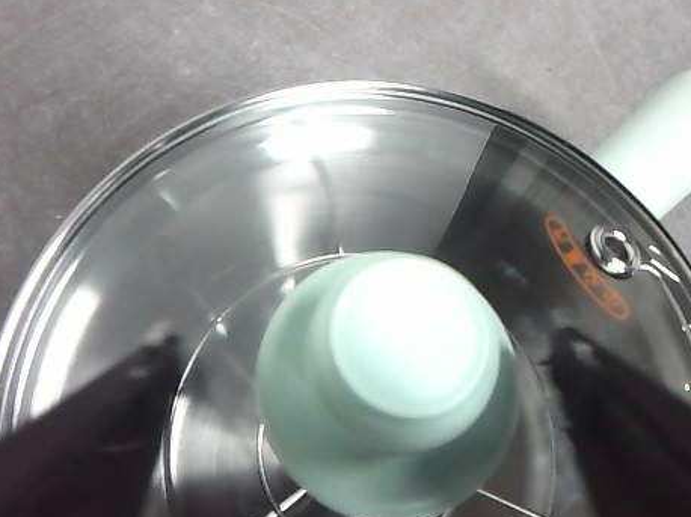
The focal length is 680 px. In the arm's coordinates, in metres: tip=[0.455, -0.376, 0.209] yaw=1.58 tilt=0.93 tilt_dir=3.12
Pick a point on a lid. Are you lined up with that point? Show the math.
Lid: at (284, 183)
Spot straight below the gripper: (373, 352)
Error right in the picture: about -0.020 m
Error up in the picture: about 0.055 m
Picture right, in the arm's axes = (cos(yaw), sin(yaw)) = (cos(1.58), sin(1.58)) = (-0.009, 1.000)
Picture up, in the arm's axes = (-sin(yaw), cos(yaw)) = (-1.000, -0.009)
Move = error right * picture right + error up * picture up = -0.020 * (-0.009, 1.000) + 0.055 * (-1.000, -0.009) = (-0.055, -0.020) m
Target = tip + move = (0.455, -0.376) + (-0.055, -0.020) = (0.400, -0.396) m
Distance to move = sqrt((-0.055)^2 + (-0.020)^2) = 0.059 m
Lined up (within 0.02 m)? 0.059 >= 0.02, so no
